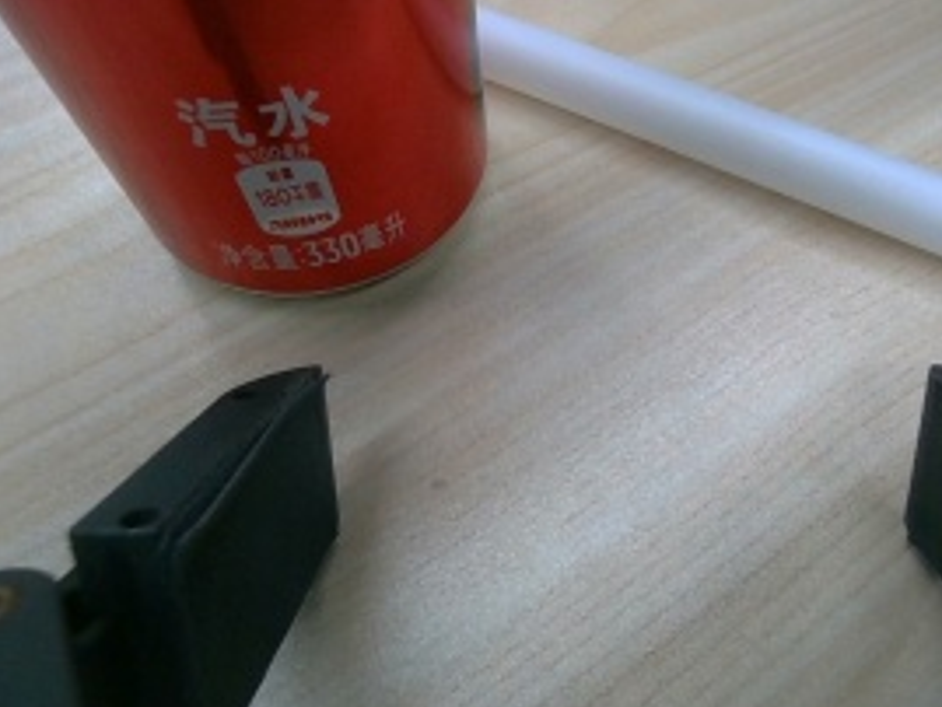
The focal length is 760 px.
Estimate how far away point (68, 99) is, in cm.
9.0
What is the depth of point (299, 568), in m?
0.082
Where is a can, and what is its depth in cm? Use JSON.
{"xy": [260, 99], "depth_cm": 8.6}
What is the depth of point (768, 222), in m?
0.130
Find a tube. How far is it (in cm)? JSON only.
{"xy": [772, 152], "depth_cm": 12.9}
